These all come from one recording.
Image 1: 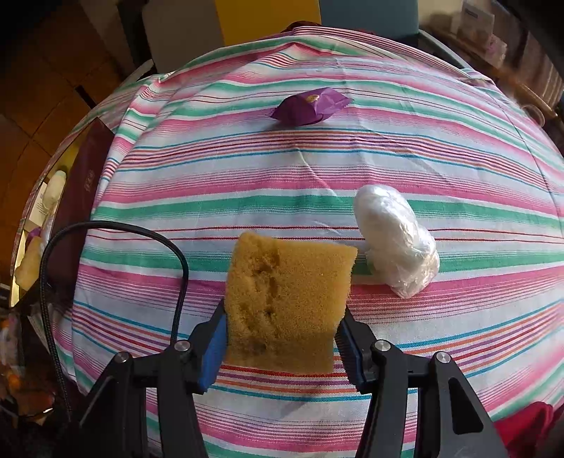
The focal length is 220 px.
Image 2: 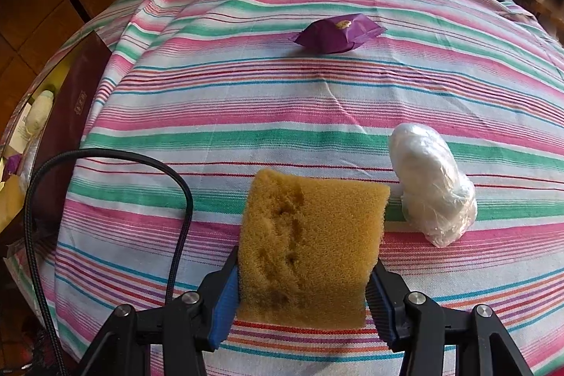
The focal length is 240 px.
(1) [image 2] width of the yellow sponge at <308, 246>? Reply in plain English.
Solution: The yellow sponge at <308, 246> is roughly 59 mm across.
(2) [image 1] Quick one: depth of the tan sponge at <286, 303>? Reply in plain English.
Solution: In camera coordinates, the tan sponge at <286, 303> has a depth of 94 mm.
